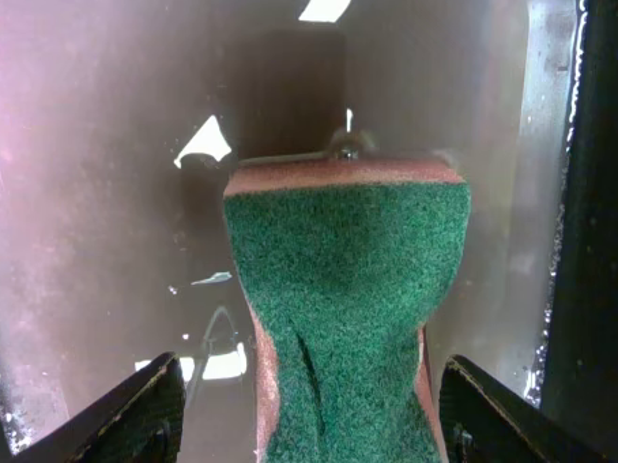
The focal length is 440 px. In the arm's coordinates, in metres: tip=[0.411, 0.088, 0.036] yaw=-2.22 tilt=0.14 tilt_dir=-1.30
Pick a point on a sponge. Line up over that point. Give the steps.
Sponge: pixel (346, 226)
Where the gripper would land: (306, 353)
Offset right in the image ≈ 0.008 m
Offset up in the image ≈ 0.030 m
Image right, in the arm's axes = (cos(yaw), sin(yaw)) = (cos(-2.22), sin(-2.22)) = (-0.605, -0.797)
Image up, in the arm's axes = (-sin(yaw), cos(yaw)) = (0.797, -0.605)
Move = offset right × image right + offset up × image up = 0.008 × (-0.605, -0.797) + 0.030 × (0.797, -0.605) = (0.019, -0.025) m
Goal = tip + move = (0.411, 0.088) + (0.019, -0.025) = (0.430, 0.063) m
Distance to move = √(0.019² + (-0.025)²) = 0.031 m
Lined up already (within 0.02 m)? 0.031 ≥ 0.02, so no
